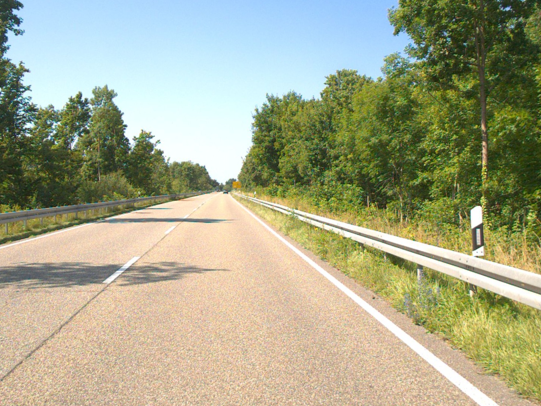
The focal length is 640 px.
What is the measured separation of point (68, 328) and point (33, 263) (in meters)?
6.53

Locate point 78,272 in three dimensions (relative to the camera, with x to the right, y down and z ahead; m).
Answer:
(-3.53, 1.21, 11.69)

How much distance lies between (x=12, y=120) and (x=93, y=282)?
128 feet

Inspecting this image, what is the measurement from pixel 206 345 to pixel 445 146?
1516 cm

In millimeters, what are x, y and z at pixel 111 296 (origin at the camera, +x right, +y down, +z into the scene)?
(-2277, 1263, 9110)

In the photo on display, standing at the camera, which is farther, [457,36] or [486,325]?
[457,36]

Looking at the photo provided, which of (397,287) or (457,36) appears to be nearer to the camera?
(397,287)

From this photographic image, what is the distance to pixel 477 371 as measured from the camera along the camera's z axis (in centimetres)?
566

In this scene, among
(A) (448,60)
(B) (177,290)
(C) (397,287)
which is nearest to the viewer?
(C) (397,287)

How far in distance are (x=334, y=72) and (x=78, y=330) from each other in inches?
2111

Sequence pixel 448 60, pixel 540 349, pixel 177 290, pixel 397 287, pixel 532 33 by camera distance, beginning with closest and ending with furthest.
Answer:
pixel 540 349 → pixel 397 287 → pixel 177 290 → pixel 448 60 → pixel 532 33

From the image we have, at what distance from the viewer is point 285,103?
74.9 metres

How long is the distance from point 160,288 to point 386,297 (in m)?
3.37

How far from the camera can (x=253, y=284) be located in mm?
10404

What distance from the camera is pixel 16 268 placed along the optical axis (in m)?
12.0

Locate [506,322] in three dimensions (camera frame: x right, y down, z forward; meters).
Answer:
(2.29, 1.10, 6.43)

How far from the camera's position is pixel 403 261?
1135 centimetres

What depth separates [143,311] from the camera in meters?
8.06

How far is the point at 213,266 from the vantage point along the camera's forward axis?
12.7 metres

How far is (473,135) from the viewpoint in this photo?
18.7m

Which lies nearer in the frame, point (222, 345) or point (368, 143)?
point (222, 345)

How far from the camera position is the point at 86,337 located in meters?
6.57

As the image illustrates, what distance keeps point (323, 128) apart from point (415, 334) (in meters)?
36.8
